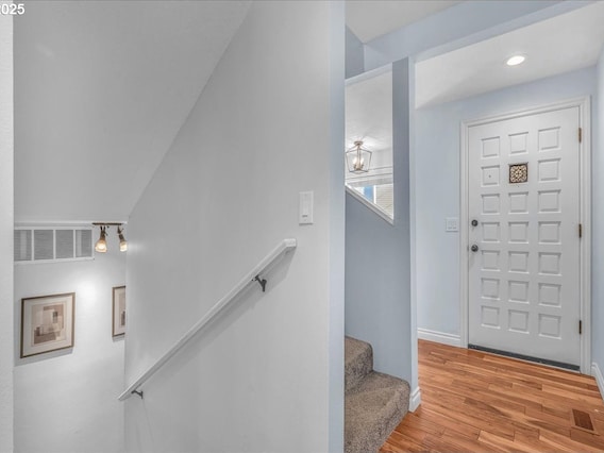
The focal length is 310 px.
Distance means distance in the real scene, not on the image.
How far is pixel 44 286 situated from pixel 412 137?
3883mm

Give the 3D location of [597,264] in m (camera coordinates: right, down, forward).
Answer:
(2.33, 0.30, 2.33)

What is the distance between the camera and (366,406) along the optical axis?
69.3 inches

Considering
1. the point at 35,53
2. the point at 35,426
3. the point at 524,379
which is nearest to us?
the point at 35,53

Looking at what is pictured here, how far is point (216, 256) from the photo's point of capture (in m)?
1.71

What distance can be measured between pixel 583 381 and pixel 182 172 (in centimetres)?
334

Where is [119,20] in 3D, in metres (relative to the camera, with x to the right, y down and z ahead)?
(-0.84, -0.95, 1.47)

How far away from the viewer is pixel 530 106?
2.71 meters

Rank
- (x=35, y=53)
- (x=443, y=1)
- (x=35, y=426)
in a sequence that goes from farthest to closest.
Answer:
1. (x=35, y=426)
2. (x=443, y=1)
3. (x=35, y=53)

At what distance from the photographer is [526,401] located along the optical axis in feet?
6.75

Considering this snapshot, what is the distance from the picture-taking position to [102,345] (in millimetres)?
3738

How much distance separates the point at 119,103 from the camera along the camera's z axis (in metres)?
1.77

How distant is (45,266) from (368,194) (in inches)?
138

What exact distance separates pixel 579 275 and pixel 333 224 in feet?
8.46

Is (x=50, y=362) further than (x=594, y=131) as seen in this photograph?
Yes

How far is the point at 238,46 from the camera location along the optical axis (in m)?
1.61

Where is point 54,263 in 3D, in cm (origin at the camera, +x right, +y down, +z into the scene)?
(-264, 39, 343)

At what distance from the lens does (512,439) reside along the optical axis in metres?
1.69

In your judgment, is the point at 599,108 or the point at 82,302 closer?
the point at 599,108

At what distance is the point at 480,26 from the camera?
6.12ft

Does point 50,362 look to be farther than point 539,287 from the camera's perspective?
Yes

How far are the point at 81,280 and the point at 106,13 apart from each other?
3.11m

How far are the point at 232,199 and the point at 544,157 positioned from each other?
2760 millimetres
